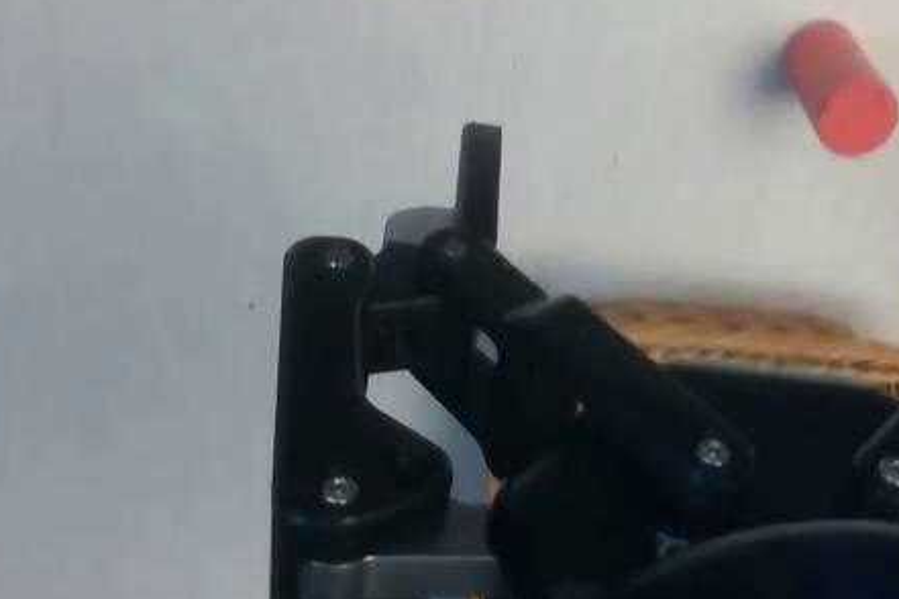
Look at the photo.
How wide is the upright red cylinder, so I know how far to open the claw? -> About 0.027 meters.
